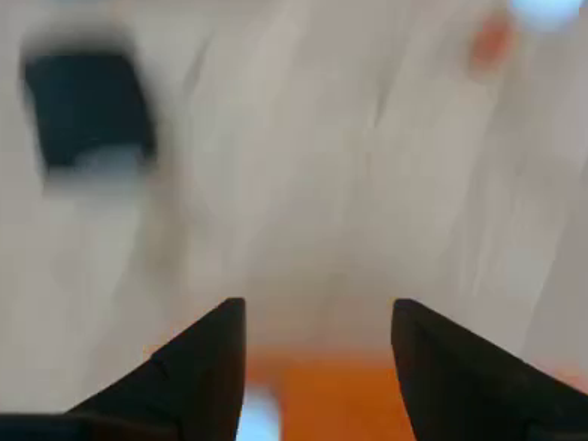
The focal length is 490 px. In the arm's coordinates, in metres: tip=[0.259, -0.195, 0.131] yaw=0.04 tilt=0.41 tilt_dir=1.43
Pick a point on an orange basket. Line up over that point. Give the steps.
Orange basket: at (334, 410)
Where the gripper would land: (273, 289)
Error right in the image ≈ 0.028 m
Error up in the image ≈ -0.056 m
Image right, in the arm's axes = (cos(yaw), sin(yaw)) = (cos(0.04), sin(0.04)) = (0.999, 0.040)
Image up, in the arm's axes = (-sin(yaw), cos(yaw)) = (-0.040, 0.999)
Move = error right * image right + error up * image up = 0.028 * (0.999, 0.040) + (-0.056) * (-0.040, 0.999) = (0.030, -0.055) m
New position = tip + move = (0.259, -0.195) + (0.030, -0.055) = (0.289, -0.250) m
Length of the move = sqrt(0.030^2 + (-0.055)^2) = 0.063 m
Lined up already (within 0.02 m)? 0.063 >= 0.02, so no
